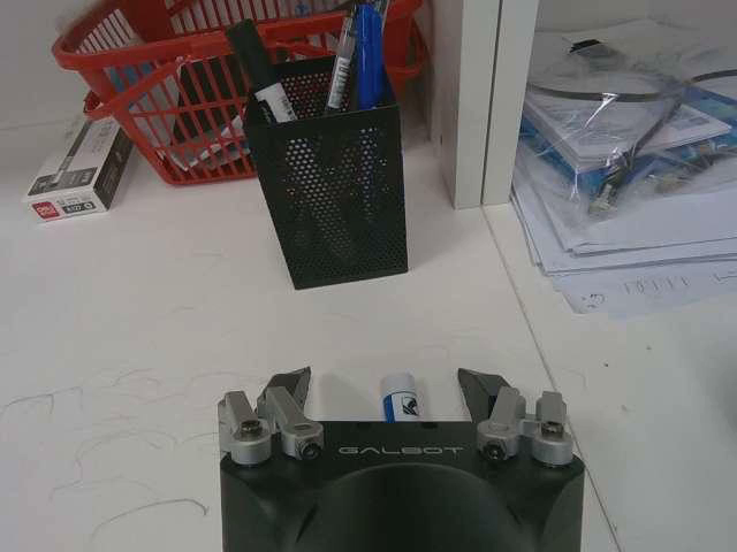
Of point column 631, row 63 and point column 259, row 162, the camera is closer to point column 259, row 162.
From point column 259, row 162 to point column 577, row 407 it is 7.5 inches.
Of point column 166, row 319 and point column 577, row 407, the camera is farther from point column 166, row 319.
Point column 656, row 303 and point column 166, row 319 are 11.2 inches apart.
